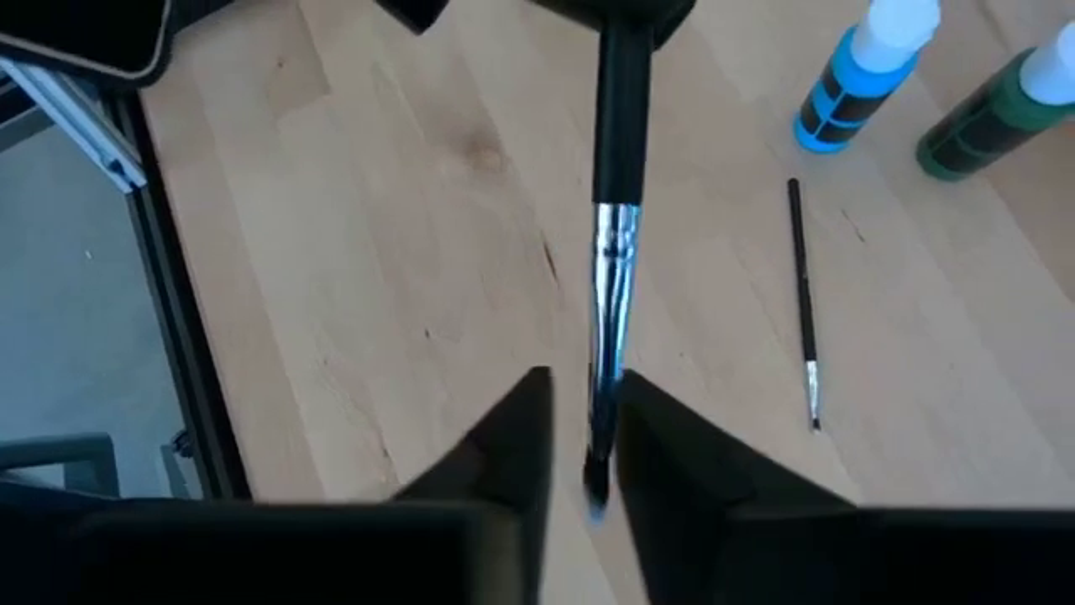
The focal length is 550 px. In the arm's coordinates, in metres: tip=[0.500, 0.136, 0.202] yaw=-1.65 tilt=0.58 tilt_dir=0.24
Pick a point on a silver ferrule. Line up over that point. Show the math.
Silver ferrule: pixel (617, 217)
Where the gripper would land: (627, 398)
Error right in the picture: about 0.008 m
Error up in the picture: about 0.026 m
Picture right, in the arm's axes = (cos(yaw), sin(yaw)) = (cos(-1.65), sin(-1.65)) = (-0.079, -0.997)
Picture up, in the arm's axes = (-sin(yaw), cos(yaw)) = (0.997, -0.079)
Move = error right * picture right + error up * picture up = 0.008 * (-0.079, -0.997) + 0.026 * (0.997, -0.079) = (0.025, -0.010) m
New position = tip + move = (0.500, 0.136) + (0.025, -0.010) = (0.525, 0.126) m
Distance to move = sqrt(0.025^2 + (-0.010)^2) = 0.027 m
Lined up before the move (within 0.02 m)? 0.027 >= 0.02, so no
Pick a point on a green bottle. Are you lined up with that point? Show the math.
Green bottle: pixel (1020, 103)
Where the gripper would land: (627, 398)
Error right in the picture: about 0.174 m
Error up in the picture: about 0.124 m
Picture right, in the arm's axes = (cos(yaw), sin(yaw)) = (cos(-1.65), sin(-1.65)) = (-0.079, -0.997)
Picture up, in the arm's axes = (-sin(yaw), cos(yaw)) = (0.997, -0.079)
Move = error right * picture right + error up * picture up = 0.174 * (-0.079, -0.997) + 0.124 * (0.997, -0.079) = (0.110, -0.183) m
New position = tip + move = (0.500, 0.136) + (0.110, -0.183) = (0.610, -0.047) m
Distance to move = sqrt(0.110^2 + (-0.183)^2) = 0.214 m
Lined up (within 0.02 m)? 0.214 >= 0.02, so no
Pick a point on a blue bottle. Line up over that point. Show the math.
Blue bottle: pixel (875, 57)
Where the gripper would land: (627, 398)
Error right in the picture: about 0.113 m
Error up in the picture: about 0.143 m
Picture right, in the arm's axes = (cos(yaw), sin(yaw)) = (cos(-1.65), sin(-1.65)) = (-0.079, -0.997)
Picture up, in the arm's axes = (-sin(yaw), cos(yaw)) = (0.997, -0.079)
Move = error right * picture right + error up * picture up = 0.113 * (-0.079, -0.997) + 0.143 * (0.997, -0.079) = (0.134, -0.124) m
New position = tip + move = (0.500, 0.136) + (0.134, -0.124) = (0.634, 0.012) m
Distance to move = sqrt(0.134^2 + (-0.124)^2) = 0.183 m
Lined up before the move (within 0.02 m)? 0.183 >= 0.02, so no
